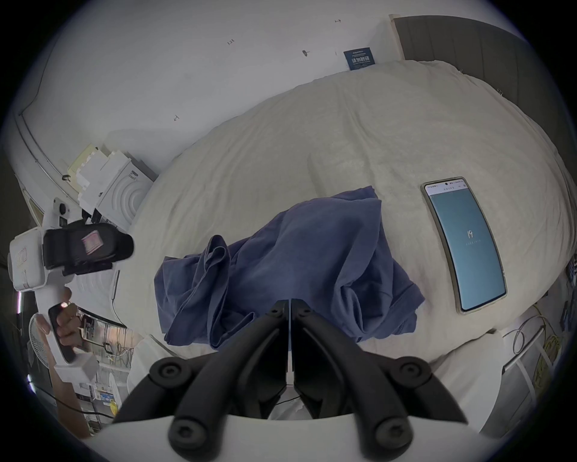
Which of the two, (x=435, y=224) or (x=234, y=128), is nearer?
(x=435, y=224)

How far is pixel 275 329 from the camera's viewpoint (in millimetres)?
73

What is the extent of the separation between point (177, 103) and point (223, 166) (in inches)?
39.06

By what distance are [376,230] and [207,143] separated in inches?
35.76

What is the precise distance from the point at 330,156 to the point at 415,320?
0.888 ft

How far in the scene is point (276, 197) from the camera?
0.284 meters

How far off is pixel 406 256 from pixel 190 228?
421 mm

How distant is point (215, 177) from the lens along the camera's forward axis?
435 mm

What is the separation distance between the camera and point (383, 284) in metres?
0.121

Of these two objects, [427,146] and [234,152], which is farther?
[234,152]

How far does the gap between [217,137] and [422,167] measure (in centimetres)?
86.5

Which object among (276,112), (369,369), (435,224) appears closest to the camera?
(369,369)

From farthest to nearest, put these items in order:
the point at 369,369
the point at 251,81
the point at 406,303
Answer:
the point at 251,81 > the point at 406,303 > the point at 369,369

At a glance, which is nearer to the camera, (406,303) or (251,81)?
(406,303)

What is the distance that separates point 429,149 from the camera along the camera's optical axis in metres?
0.193

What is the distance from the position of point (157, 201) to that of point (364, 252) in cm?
91.3

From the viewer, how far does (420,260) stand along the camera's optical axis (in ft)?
0.477

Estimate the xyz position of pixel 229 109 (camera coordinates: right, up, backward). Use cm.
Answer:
(-39.4, 81.4, -90.7)

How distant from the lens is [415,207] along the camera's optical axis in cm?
17.3

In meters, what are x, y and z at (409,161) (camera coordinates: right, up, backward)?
(0.184, 0.106, -0.203)

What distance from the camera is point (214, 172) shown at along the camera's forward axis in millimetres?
459

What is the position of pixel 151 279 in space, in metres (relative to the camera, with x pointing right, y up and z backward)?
(-0.386, -0.135, -0.365)

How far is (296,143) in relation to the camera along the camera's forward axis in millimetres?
344
